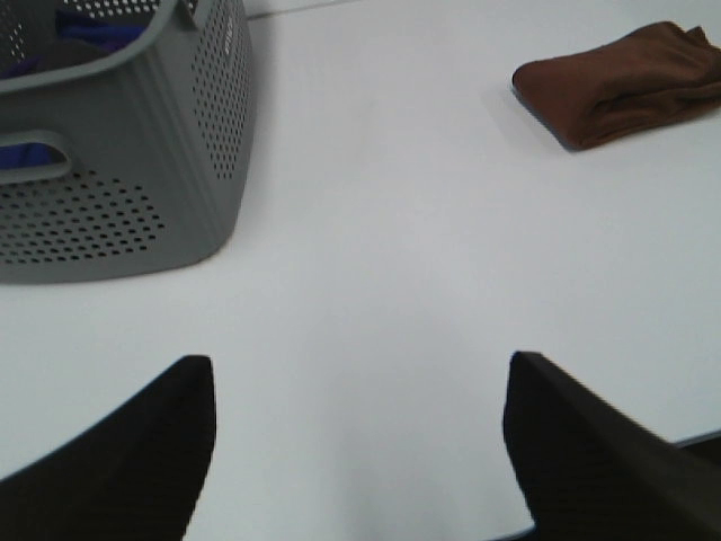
From the end effector fingertips to the basket near (147, 124) it is 27.3 cm.
